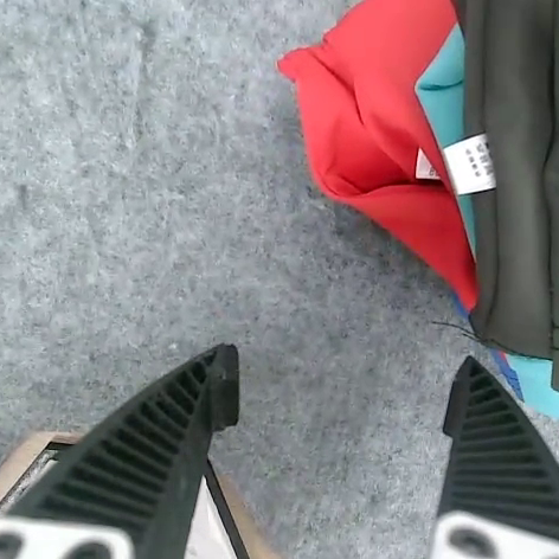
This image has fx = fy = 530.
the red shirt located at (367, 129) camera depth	19 centimeters
